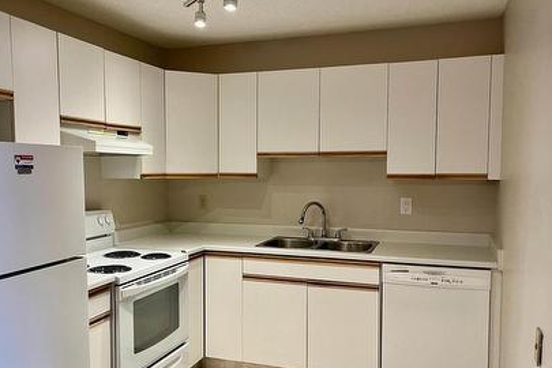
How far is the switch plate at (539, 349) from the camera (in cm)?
168.6
